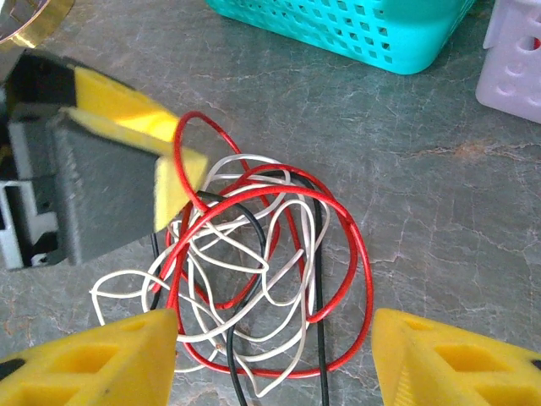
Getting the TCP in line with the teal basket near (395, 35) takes 2 inches to the right and 3 inches up.
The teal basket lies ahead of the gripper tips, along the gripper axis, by 5 inches.
